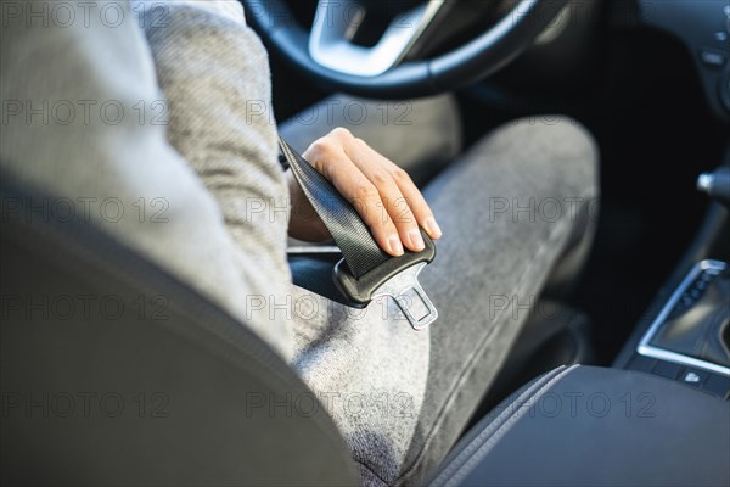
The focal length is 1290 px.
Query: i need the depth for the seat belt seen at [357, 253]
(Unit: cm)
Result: 92.2 cm
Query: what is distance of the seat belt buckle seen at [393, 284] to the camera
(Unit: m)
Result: 0.938 m
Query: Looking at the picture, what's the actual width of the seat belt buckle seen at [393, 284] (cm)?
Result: 6.5 cm
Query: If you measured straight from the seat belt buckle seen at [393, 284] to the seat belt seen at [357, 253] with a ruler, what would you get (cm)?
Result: 3.8 cm
